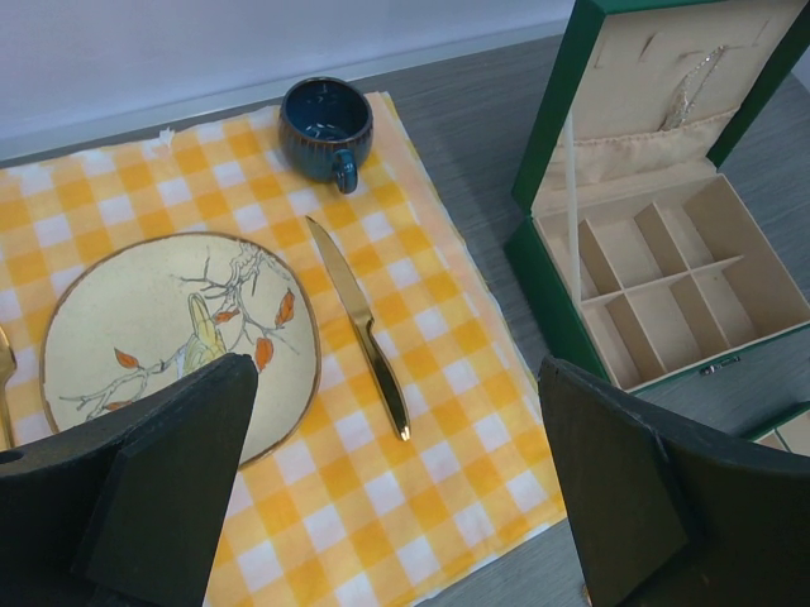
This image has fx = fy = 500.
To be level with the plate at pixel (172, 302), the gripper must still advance 173 millimeters.
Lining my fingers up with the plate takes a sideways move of 181 millimeters to the left.
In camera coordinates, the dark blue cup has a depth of 472 millimeters.
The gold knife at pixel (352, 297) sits 285 millimeters from the gripper's fingertips.
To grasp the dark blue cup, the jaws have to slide left.
